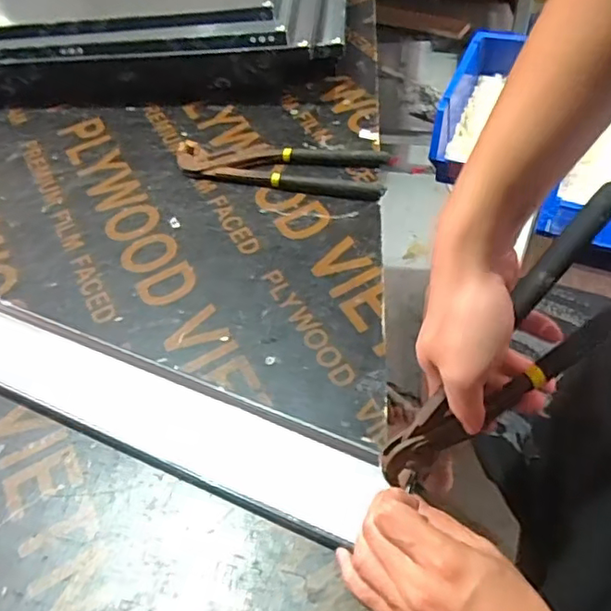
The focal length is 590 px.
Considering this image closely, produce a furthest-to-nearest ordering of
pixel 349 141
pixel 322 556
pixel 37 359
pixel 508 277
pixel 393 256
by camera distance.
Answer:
pixel 393 256 → pixel 349 141 → pixel 37 359 → pixel 322 556 → pixel 508 277

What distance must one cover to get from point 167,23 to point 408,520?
69.3 cm

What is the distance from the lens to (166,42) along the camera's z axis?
74.0 cm

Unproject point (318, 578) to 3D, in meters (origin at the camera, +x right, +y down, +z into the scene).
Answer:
(0.009, 0.181, 0.400)

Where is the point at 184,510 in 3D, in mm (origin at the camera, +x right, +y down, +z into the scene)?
(-87, 147, 435)

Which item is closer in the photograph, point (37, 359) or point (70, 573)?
point (70, 573)

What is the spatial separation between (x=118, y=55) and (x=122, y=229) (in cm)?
26.7

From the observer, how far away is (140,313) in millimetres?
550

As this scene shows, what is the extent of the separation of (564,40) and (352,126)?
41.9 cm

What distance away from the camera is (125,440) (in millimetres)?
462

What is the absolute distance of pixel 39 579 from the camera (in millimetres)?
420

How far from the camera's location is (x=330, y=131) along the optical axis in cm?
68.7

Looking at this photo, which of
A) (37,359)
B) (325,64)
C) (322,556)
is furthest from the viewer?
(325,64)

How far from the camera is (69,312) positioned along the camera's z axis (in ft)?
1.848

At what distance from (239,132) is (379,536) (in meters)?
0.503

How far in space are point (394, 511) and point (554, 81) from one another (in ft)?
0.846

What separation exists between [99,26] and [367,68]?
37.3 centimetres

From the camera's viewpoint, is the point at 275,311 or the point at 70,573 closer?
the point at 70,573

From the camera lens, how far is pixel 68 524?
44.0 centimetres

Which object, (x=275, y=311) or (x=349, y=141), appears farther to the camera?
(x=349, y=141)

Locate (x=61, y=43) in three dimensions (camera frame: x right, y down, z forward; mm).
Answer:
(-315, -338, 762)

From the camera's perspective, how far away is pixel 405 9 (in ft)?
4.492

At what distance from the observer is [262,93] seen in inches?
30.21
